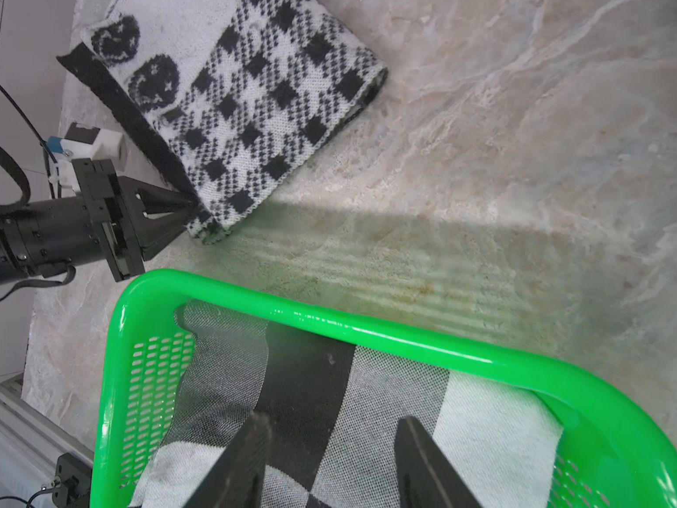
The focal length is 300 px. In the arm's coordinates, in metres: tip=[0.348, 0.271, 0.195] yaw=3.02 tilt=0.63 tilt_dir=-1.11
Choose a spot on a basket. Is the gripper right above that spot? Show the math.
Basket: pixel (423, 343)
Spot straight below the gripper: (389, 352)
Offset right in the picture ≈ 0.019 m
Offset up in the picture ≈ 0.007 m
Picture right, in the arm's axes = (cos(yaw), sin(yaw)) = (cos(3.02), sin(3.02)) = (-0.993, 0.121)
Picture up, in the arm's axes = (-sin(yaw), cos(yaw)) = (-0.121, -0.993)
Move = offset right * picture right + offset up * picture up = 0.019 * (-0.993, 0.121) + 0.007 * (-0.121, -0.993) = (-0.020, -0.005) m
New position = tip + move = (0.348, 0.271) + (-0.020, -0.005) = (0.328, 0.266) m
Length of the move = sqrt((-0.020)^2 + (-0.005)^2) = 0.021 m
Lined up (within 0.02 m)? 0.021 >= 0.02, so no
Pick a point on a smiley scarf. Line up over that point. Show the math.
Smiley scarf: pixel (259, 104)
Spot straight below the gripper: (389, 352)
Offset right in the picture ≈ -0.148 m
Offset up in the picture ≈ 0.202 m
Picture right, in the arm's axes = (cos(yaw), sin(yaw)) = (cos(3.02), sin(3.02)) = (-0.993, 0.121)
Picture up, in the arm's axes = (-sin(yaw), cos(yaw)) = (-0.121, -0.993)
Move = offset right * picture right + offset up * picture up = -0.148 * (-0.993, 0.121) + 0.202 * (-0.121, -0.993) = (0.123, -0.218) m
New position = tip + move = (0.348, 0.271) + (0.123, -0.218) = (0.471, 0.053) m
Length of the move = sqrt(0.123^2 + (-0.218)^2) = 0.250 m
Already lined up (within 0.02 m)? 0.250 >= 0.02, so no
